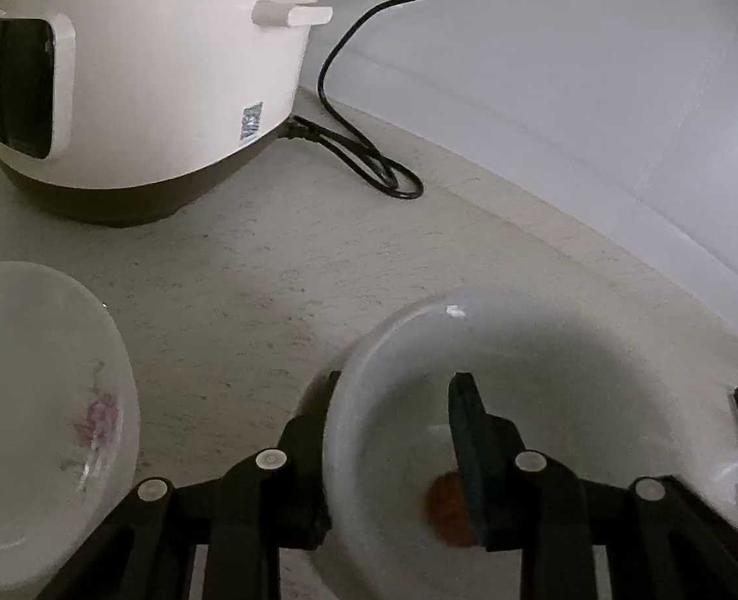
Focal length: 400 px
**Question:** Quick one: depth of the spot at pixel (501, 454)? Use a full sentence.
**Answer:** The range from the camera to the spot at pixel (501, 454) is 0.084 m.

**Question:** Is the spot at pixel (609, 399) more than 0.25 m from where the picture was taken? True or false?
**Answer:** false

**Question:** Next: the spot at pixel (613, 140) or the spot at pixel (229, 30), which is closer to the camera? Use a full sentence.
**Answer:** Depth-wise, of the spot at pixel (613, 140) and the spot at pixel (229, 30), the nearer is the spot at pixel (229, 30).

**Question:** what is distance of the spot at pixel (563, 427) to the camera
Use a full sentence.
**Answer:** The estimated depth of the spot at pixel (563, 427) from the camera is 0.133 m.

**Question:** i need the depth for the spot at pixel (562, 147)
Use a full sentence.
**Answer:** The spot at pixel (562, 147) appears at a camera distance of 0.344 m.

